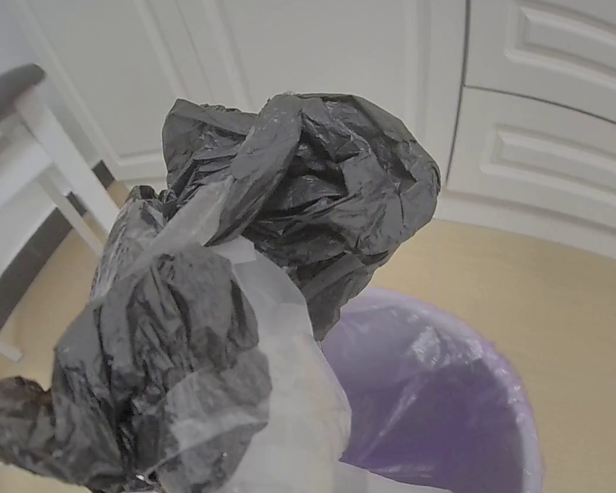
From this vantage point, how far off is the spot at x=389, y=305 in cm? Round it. Somewhere near 20 centimeters.
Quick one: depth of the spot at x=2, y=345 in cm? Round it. That's 46 centimeters.
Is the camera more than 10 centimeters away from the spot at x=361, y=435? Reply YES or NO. YES
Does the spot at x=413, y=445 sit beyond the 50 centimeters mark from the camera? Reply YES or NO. NO
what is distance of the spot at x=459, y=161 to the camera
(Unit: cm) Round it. It's roughly 49 centimeters from the lens.
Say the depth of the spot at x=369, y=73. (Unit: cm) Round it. Roughly 44 centimeters.
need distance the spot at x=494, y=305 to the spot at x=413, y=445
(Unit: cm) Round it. They're about 34 centimeters apart.
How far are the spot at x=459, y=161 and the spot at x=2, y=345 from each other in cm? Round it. The distance is about 101 centimeters.
